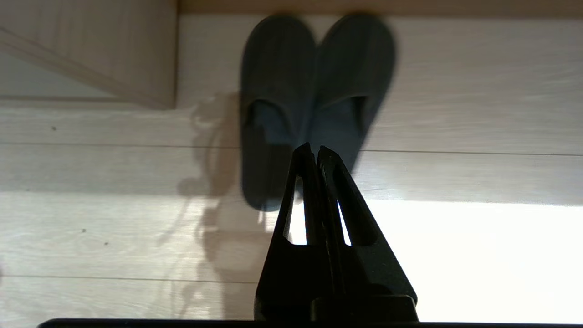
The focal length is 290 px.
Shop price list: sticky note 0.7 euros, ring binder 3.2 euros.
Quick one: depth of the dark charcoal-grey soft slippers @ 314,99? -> 387 mm.
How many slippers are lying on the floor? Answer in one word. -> Two
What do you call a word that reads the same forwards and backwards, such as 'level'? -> Such a word is called a palindrome.
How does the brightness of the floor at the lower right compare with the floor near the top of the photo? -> The floor at the lower right is much brighter, almost washed out to white, while the floor near the top is dimmer.
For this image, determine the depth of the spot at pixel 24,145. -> 421 mm.
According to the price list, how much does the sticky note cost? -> The sticky note costs 0.7 euros.
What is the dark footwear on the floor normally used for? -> It is normally worn on the feet indoors for comfort.
